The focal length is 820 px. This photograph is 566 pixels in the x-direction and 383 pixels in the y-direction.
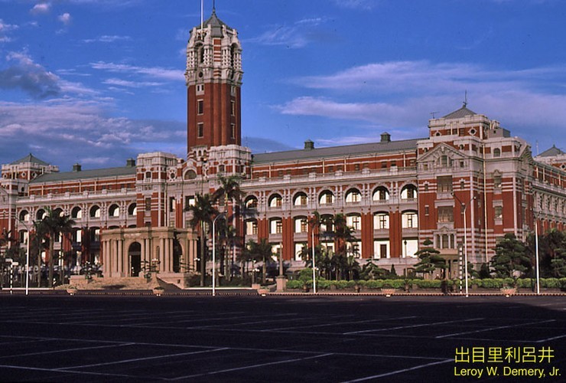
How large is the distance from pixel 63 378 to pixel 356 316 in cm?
2493

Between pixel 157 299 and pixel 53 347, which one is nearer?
pixel 53 347

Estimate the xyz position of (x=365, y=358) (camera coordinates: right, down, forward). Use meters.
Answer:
(2.35, 4.74, 23.12)

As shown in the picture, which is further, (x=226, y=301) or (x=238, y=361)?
(x=226, y=301)

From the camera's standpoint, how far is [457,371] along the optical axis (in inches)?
798

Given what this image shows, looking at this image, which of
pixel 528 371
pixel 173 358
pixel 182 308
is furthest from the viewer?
pixel 182 308

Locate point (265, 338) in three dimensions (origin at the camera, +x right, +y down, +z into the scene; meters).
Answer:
(-0.67, 5.44, 30.30)

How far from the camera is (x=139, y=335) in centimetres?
3169

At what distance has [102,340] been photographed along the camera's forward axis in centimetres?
2972

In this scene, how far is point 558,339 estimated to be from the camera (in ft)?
92.1

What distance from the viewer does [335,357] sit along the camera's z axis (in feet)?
77.5

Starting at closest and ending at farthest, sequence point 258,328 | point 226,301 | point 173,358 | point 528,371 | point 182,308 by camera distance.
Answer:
point 528,371, point 173,358, point 258,328, point 182,308, point 226,301

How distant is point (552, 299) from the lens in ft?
212

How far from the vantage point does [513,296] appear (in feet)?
250

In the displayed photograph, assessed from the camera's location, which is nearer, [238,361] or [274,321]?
[238,361]

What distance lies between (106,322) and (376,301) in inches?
1144

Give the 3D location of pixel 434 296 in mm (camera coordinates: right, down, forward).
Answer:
(14268, 9811, 76625)

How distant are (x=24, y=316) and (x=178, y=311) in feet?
31.5

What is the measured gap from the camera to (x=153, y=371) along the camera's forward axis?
20.9 metres

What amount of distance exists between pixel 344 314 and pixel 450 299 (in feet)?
84.8

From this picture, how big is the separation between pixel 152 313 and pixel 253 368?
92.6ft

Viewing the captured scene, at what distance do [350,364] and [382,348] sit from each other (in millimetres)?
4237

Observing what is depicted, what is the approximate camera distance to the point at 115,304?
64.1 m
